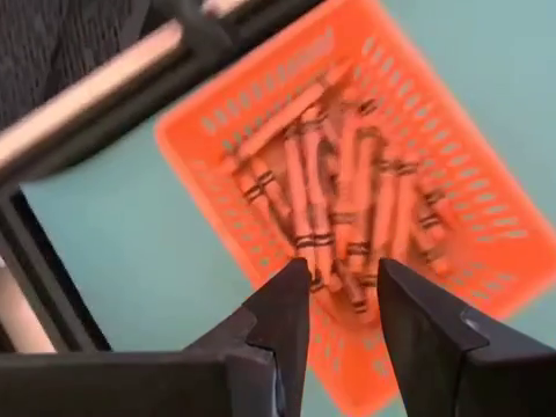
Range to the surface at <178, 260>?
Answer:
That's 8.3in.
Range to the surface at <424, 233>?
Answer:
That's 7.5in.
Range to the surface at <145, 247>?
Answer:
That's 8.4in.
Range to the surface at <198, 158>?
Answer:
That's 7.6in.
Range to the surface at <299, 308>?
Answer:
That's 3.1in.
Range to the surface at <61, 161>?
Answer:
That's 8.6in.
